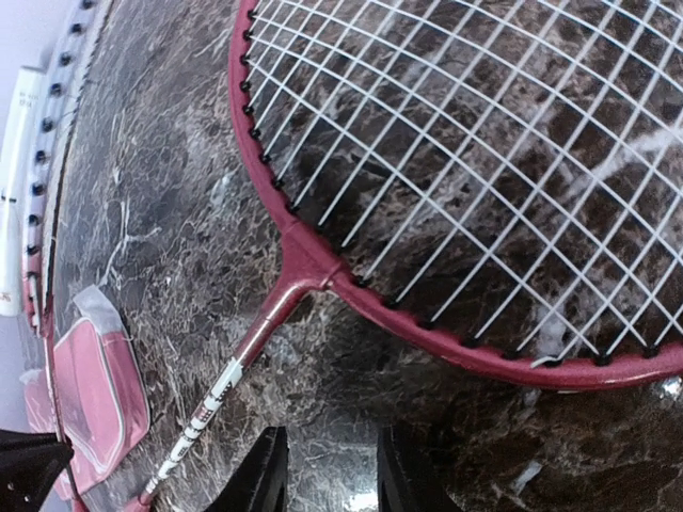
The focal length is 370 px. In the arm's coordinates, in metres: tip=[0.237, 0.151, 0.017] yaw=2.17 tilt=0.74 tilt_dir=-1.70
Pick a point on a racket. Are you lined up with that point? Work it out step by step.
Racket: at (461, 164)
Spot straight below the gripper: (354, 427)
Gap right in the picture ~ 0.032 m
Gap up in the picture ~ 0.075 m
Picture right, in the arm's axes = (cos(yaw), sin(yaw)) = (cos(2.17), sin(2.17)) = (-0.564, 0.826)
Picture up, in the arm's axes = (-sin(yaw), cos(yaw)) = (-0.826, -0.564)
Move = gap right * picture right + gap up * picture up = 0.032 * (-0.564, 0.826) + 0.075 * (-0.826, -0.564) = (-0.080, -0.016) m
Goal = tip + move = (0.237, 0.151) + (-0.080, -0.016) = (0.157, 0.135) m
Distance to move = sqrt((-0.080)**2 + (-0.016)**2) = 0.082 m
Lined up (within 0.02 m)? 0.082 >= 0.02, so no
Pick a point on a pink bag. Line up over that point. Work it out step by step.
Pink bag: at (105, 408)
Spot straight below the gripper: (354, 427)
Gap right in the picture ~ -0.168 m
Gap up in the picture ~ -0.039 m (measured in the arm's xy plane; from this camera angle, the point appears above the landing spot)
Picture right, in the arm's axes = (cos(yaw), sin(yaw)) = (cos(2.17), sin(2.17)) = (-0.564, 0.826)
Picture up, in the arm's axes = (-sin(yaw), cos(yaw)) = (-0.826, -0.564)
Move = gap right * picture right + gap up * picture up = -0.168 * (-0.564, 0.826) + (-0.039) * (-0.826, -0.564) = (0.127, -0.117) m
Goal = tip + move = (0.237, 0.151) + (0.127, -0.117) = (0.364, 0.034) m
Distance to move = sqrt(0.127**2 + (-0.117)**2) = 0.173 m
Lined up already (within 0.02 m)? 0.173 >= 0.02, so no
